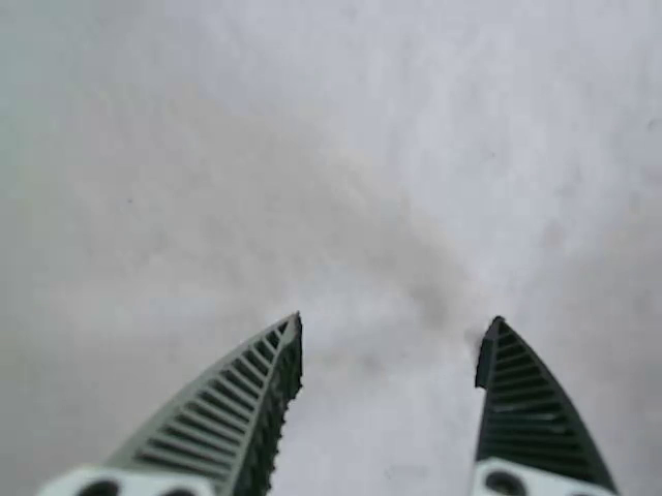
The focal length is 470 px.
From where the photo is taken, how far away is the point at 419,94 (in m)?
0.122

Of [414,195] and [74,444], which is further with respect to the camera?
[74,444]

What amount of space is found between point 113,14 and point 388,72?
2.85 inches

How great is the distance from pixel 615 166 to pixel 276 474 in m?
0.133

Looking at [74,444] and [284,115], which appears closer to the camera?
[284,115]

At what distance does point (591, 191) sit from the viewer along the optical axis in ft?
0.411

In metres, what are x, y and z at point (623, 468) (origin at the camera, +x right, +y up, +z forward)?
(0.089, -0.068, 0.142)

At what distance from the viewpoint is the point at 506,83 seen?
0.395 ft

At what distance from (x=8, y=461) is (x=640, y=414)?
0.198m

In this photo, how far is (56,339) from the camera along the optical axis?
0.141 m

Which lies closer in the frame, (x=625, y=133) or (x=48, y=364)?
(x=625, y=133)

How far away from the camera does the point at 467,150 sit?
0.124m

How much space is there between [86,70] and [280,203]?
0.062m

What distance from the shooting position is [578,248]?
0.129 metres

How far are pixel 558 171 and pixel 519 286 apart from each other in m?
0.033

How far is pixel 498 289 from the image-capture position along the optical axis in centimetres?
13.2

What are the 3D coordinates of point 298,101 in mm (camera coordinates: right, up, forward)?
(-8, 39, 124)

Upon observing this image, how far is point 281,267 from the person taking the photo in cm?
13.3

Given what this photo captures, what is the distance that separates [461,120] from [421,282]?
0.148ft

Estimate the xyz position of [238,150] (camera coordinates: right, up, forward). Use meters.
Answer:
(-0.025, 0.026, 0.127)

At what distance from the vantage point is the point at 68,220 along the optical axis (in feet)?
0.437
